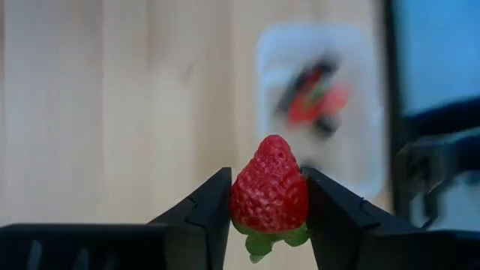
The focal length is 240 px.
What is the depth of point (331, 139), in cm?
28.4
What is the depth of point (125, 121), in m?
0.252
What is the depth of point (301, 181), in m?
0.090
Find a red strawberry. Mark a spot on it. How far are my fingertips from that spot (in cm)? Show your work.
Where the fingertips would meet: pixel (264, 179), depth ≈ 11.0 cm
Red strawberry: pixel (269, 187), depth ≈ 8.2 cm
Ahead = object depth − fingertip depth = 8.2 − 11.0 = -2.8 cm
Right of the fingertips ≈ -0.1 cm
Down from the fingertips ≈ -0.2 cm
Straight-line distance = √(ahead² + right² + down²) = √((-2.8)² + (-0.1)² + (-0.2)²) = 2.8 cm
